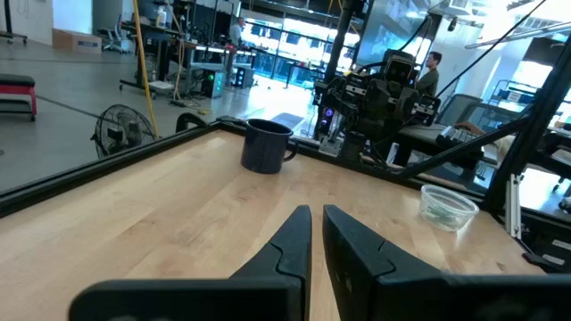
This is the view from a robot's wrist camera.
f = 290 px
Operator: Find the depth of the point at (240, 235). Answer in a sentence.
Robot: The photo places the point at (240, 235) at a depth of 38.2 centimetres.
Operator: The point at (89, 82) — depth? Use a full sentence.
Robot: The camera's distance to the point at (89, 82) comes out to 428.5 centimetres.
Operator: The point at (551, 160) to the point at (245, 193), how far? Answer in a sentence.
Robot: The distance from the point at (551, 160) to the point at (245, 193) is 69.8 centimetres.
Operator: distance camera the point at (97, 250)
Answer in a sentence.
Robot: In this image, the depth of the point at (97, 250) is roughly 30.2 centimetres.
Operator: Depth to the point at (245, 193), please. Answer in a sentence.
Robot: The point at (245, 193) lies at roughly 49.8 centimetres from the camera.
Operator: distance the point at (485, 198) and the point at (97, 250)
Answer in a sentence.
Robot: The real-world distance between the point at (485, 198) and the point at (97, 250) is approximately 79.5 centimetres.
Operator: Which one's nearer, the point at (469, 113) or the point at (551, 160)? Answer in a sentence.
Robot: Out of the point at (469, 113) and the point at (551, 160), closest to the camera is the point at (551, 160).
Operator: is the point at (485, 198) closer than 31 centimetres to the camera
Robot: nope
